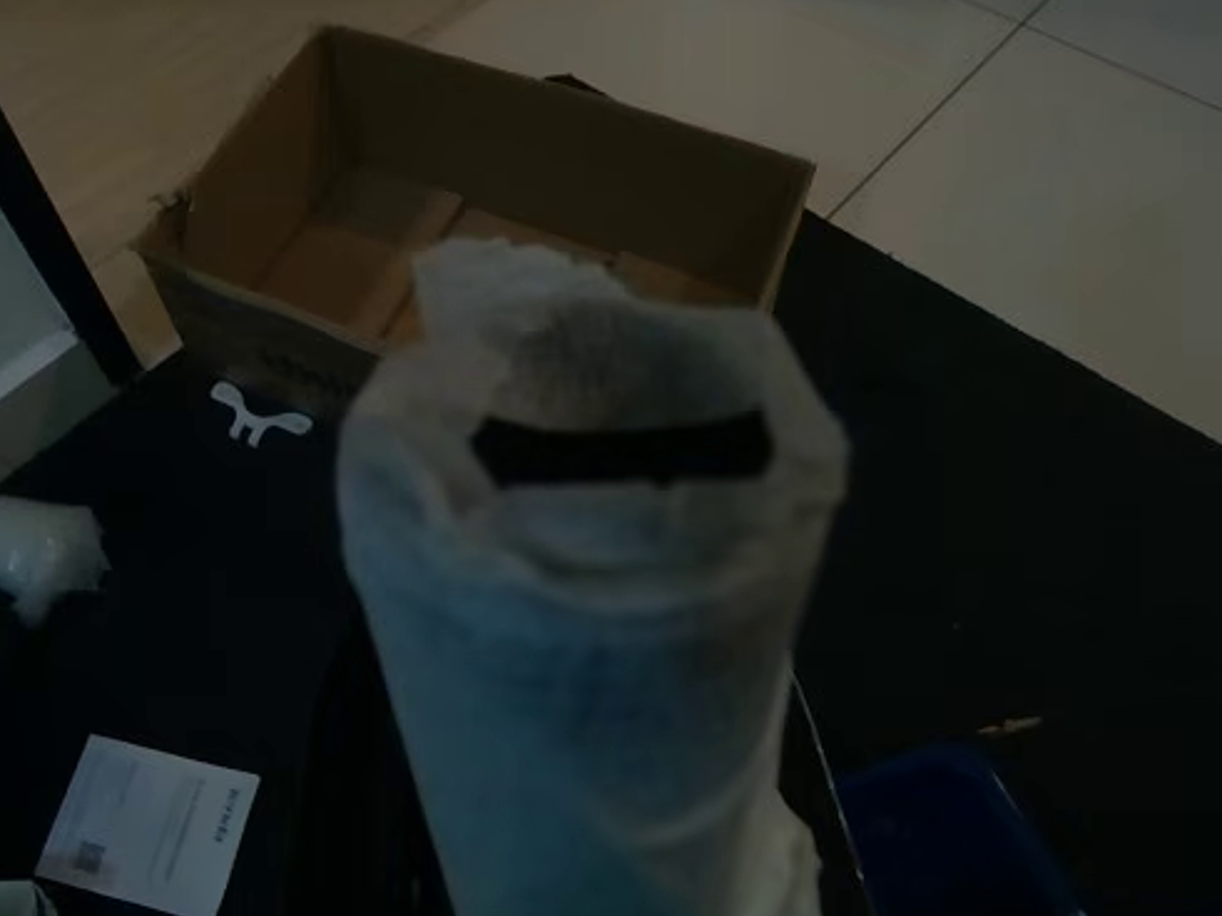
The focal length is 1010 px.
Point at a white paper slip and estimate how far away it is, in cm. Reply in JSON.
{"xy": [148, 830], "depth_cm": 66.2}
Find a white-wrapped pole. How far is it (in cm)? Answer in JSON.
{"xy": [583, 638], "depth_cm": 11.1}
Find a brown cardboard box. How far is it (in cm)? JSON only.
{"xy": [329, 232], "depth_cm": 97.6}
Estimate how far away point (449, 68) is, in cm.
86.7
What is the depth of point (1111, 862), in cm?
63.3
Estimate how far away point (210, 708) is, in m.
0.705
